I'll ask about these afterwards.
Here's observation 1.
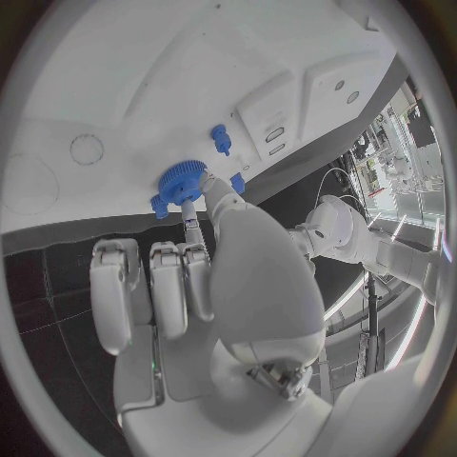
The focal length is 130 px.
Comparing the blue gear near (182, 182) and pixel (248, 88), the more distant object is the blue gear near (182, 182).
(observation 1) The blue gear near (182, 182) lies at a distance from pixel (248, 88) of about 9.3 centimetres.
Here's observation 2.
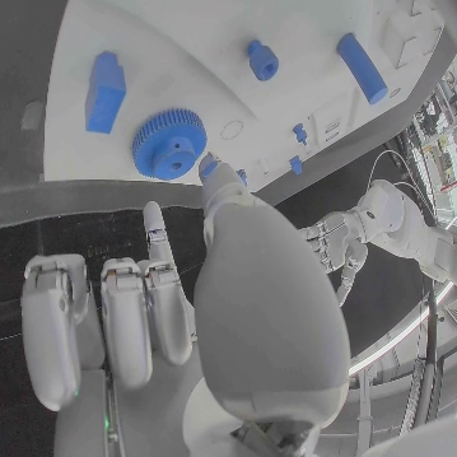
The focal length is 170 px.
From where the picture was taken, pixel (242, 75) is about 8.8 centimetres away.
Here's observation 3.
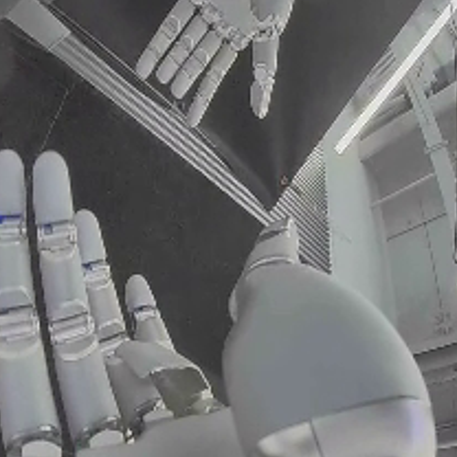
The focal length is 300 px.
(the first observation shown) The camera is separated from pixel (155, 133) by 7.4 centimetres.
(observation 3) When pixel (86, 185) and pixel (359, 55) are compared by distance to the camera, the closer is pixel (86, 185).
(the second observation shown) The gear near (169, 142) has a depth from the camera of 11.1 centimetres.
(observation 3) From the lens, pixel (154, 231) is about 89.4 centimetres away.
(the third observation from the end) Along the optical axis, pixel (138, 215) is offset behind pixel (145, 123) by 10.4 centimetres.
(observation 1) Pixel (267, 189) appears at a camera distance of 43.4 centimetres.
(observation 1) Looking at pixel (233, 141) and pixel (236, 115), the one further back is pixel (233, 141).
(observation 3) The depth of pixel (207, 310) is 94.9 centimetres.
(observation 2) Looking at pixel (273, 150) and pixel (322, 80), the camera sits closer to pixel (322, 80).
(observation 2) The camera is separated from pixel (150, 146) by 10.9 centimetres.
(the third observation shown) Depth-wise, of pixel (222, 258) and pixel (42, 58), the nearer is pixel (42, 58).
